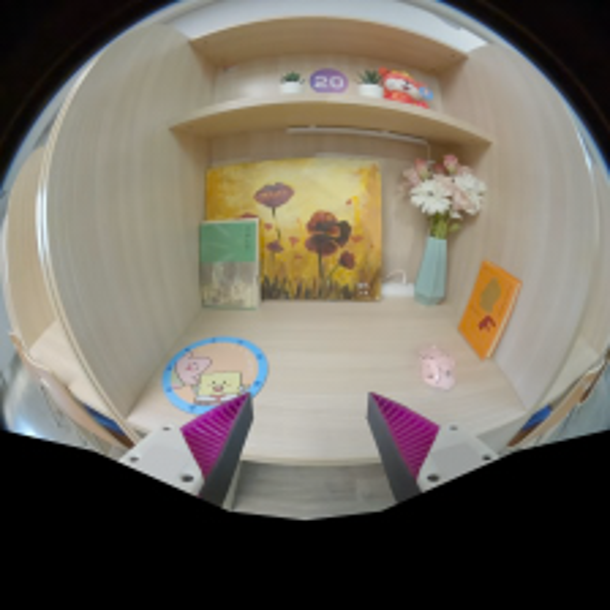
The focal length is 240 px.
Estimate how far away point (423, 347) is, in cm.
47.3
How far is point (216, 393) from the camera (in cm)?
37.0
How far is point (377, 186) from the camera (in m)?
0.563
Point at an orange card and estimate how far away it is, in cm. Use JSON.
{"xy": [488, 306], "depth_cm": 40.1}
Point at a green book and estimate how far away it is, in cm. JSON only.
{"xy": [230, 262], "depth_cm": 60.7}
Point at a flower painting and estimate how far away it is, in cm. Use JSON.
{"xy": [295, 232], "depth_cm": 61.6}
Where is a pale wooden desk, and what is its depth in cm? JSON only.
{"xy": [328, 360], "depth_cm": 45.2}
